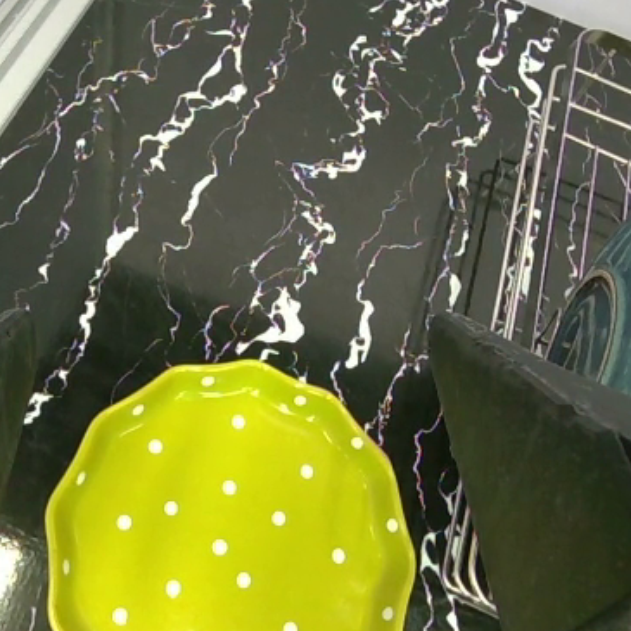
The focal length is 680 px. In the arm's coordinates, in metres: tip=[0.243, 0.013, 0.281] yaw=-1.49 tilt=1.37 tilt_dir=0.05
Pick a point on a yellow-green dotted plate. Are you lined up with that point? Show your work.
Yellow-green dotted plate: pixel (222, 519)
Where the gripper would land, going straight down: (163, 497)
Offset right in the image ≈ 0.033 m
Offset up in the image ≈ -0.010 m
Image right, in the arm's axes = (cos(yaw), sin(yaw)) = (cos(-1.49), sin(-1.49)) = (0.081, -0.997)
Image up, in the arm's axes = (-sin(yaw), cos(yaw)) = (0.997, 0.081)
Move = offset right × image right + offset up × image up = 0.033 × (0.081, -0.997) + (-0.010) × (0.997, 0.081) = (-0.007, -0.034) m
Target = tip + move = (0.243, 0.013) + (-0.007, -0.034) = (0.236, -0.021) m
Distance to move = √((-0.007)² + (-0.034)²) = 0.035 m
Lined up (within 0.02 m)? 0.035 ≥ 0.02, so no
